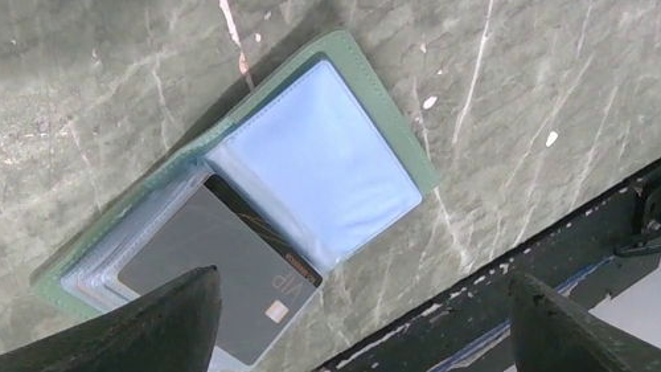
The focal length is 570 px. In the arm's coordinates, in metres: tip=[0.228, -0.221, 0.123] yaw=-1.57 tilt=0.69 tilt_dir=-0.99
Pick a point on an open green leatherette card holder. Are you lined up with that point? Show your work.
Open green leatherette card holder: at (356, 66)
Spot straight below the gripper: (221, 148)
Error right in the picture ≈ 0.058 m
Error up in the picture ≈ 0.025 m
Picture right, in the arm's axes = (cos(yaw), sin(yaw)) = (cos(-1.57), sin(-1.57)) = (0.001, -1.000)
Picture up, in the arm's axes = (-sin(yaw), cos(yaw)) = (1.000, 0.001)
Move = error right * picture right + error up * picture up = 0.058 * (0.001, -1.000) + 0.025 * (1.000, 0.001) = (0.025, -0.058) m
Target = tip + move = (0.228, -0.221) + (0.025, -0.058) = (0.253, -0.279) m
Distance to move = sqrt(0.025^2 + (-0.058)^2) = 0.063 m
Lined up (within 0.02 m)? 0.063 >= 0.02, so no
